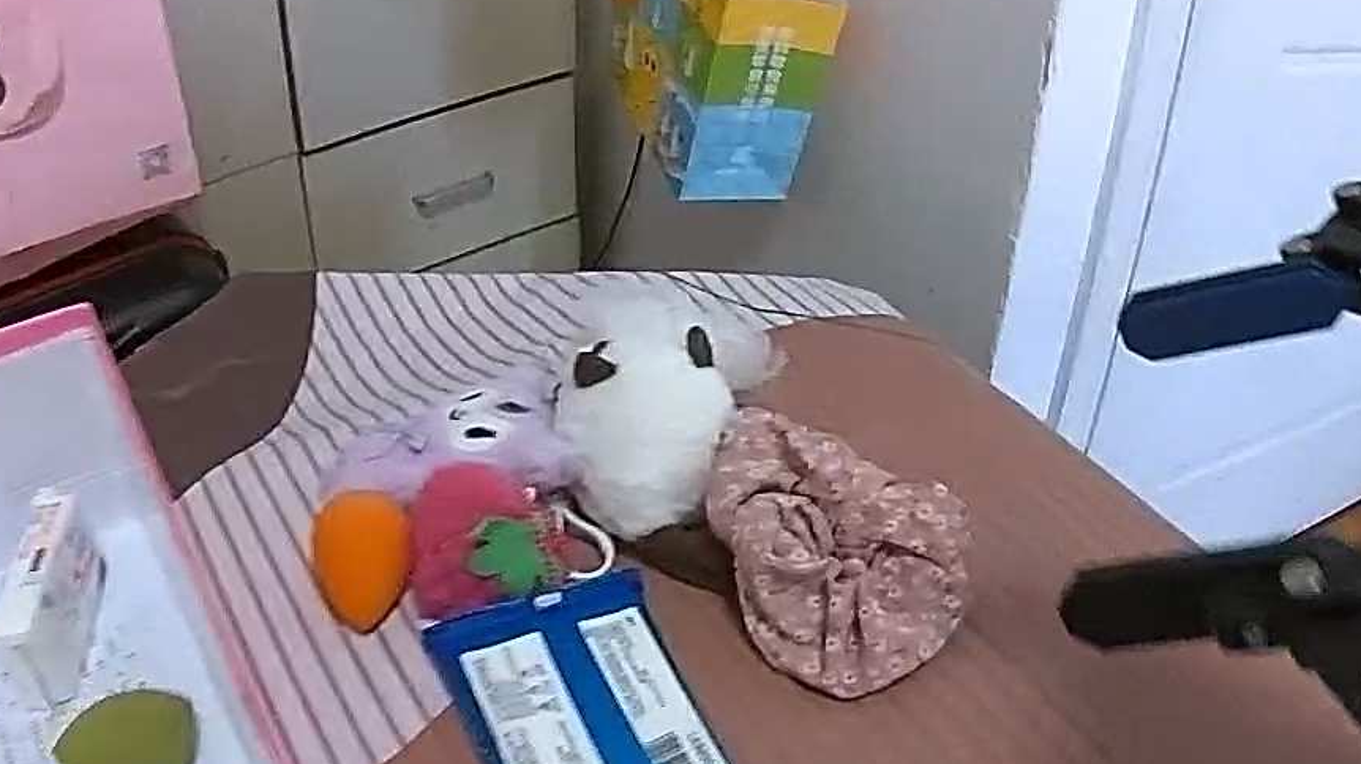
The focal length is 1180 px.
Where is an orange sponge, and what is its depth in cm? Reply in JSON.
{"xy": [362, 556], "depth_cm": 42.3}
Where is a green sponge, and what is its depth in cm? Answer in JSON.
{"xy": [130, 758], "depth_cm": 35.3}
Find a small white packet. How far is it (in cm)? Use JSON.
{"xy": [51, 600], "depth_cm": 38.3}
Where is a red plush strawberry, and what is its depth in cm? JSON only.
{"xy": [485, 540], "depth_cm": 41.6}
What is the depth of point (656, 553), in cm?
46.3
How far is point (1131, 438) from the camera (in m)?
1.107
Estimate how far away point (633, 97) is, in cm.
103.0
